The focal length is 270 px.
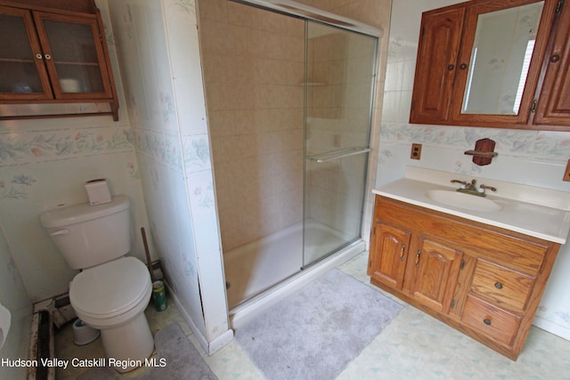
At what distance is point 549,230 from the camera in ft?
4.01

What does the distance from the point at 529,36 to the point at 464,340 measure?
172 cm

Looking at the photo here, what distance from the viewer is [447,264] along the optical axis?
5.13 feet

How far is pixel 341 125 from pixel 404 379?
1778 millimetres

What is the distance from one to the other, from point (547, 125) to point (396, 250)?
106 cm

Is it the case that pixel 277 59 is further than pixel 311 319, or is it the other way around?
pixel 277 59

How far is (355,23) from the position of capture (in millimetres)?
1818

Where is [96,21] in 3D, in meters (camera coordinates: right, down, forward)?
(-0.99, -0.88, 1.40)

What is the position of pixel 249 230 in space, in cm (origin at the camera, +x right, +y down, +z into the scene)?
(-33, 39, 254)

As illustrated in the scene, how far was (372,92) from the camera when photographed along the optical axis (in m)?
2.13

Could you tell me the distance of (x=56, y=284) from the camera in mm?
1692

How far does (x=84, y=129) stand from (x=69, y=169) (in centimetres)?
25

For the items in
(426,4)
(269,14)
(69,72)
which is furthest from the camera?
(269,14)

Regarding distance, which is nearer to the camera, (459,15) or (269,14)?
(459,15)

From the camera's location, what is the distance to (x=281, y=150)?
255 centimetres

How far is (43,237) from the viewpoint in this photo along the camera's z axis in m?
1.59

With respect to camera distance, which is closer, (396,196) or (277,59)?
(396,196)

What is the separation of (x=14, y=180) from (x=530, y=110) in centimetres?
282

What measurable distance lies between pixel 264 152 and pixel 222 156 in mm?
414

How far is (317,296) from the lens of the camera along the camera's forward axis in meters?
1.95

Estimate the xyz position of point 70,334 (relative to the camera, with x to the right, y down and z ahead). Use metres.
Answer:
(-1.34, 0.90, 1.67)

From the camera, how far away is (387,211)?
177cm

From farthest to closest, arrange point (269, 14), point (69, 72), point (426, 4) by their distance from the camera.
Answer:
1. point (269, 14)
2. point (426, 4)
3. point (69, 72)
